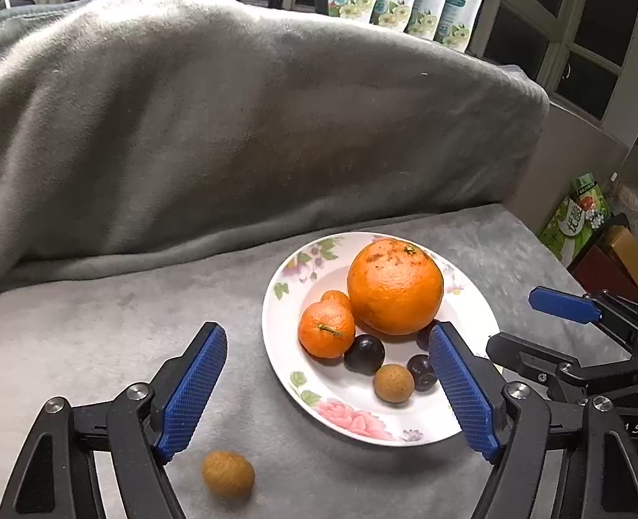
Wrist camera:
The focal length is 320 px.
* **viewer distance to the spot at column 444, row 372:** 10.3 cm
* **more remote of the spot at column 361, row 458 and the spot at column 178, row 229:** the spot at column 178, row 229
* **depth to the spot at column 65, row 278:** 21.1 cm
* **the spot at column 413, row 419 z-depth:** 17.4 cm
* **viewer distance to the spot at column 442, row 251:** 32.3 cm
